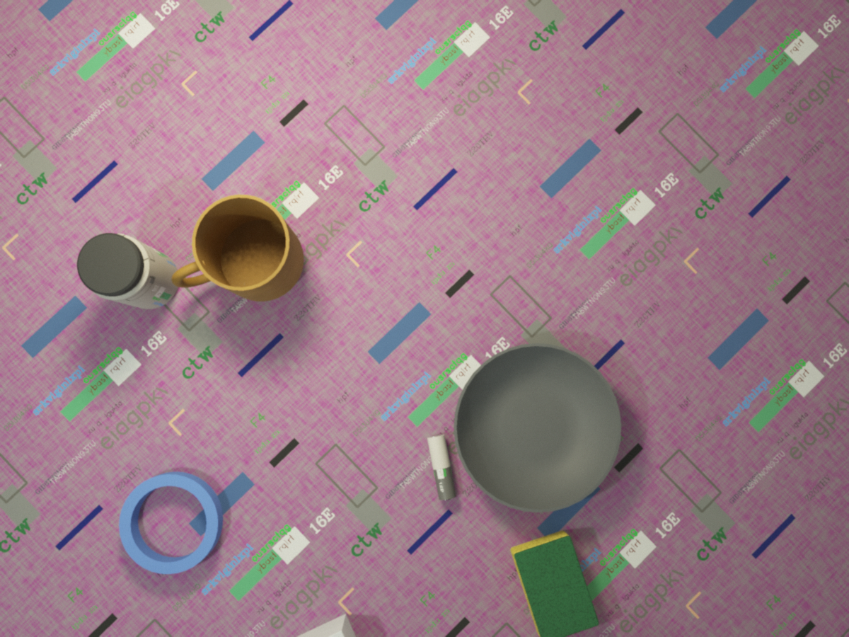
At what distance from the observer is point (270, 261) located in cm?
88.5

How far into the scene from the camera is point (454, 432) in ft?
2.762

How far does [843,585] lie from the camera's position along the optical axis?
879 millimetres

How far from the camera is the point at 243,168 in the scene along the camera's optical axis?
2.936 feet

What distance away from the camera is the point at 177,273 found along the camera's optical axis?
2.596 ft

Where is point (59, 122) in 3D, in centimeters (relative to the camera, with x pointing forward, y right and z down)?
(89.4, -38.9, -20.9)

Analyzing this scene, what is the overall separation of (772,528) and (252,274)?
609mm

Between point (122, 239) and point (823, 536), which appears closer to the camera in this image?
point (122, 239)

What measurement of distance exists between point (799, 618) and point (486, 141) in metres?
0.600

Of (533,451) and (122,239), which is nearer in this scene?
(122,239)

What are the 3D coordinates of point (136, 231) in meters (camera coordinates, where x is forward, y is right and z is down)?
(0.887, -0.305, -0.093)

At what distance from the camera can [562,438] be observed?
87.9cm

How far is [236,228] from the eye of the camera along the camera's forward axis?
88.6 cm

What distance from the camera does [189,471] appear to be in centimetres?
87.1

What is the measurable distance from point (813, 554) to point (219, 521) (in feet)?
2.031

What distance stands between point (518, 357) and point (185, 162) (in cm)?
40.8
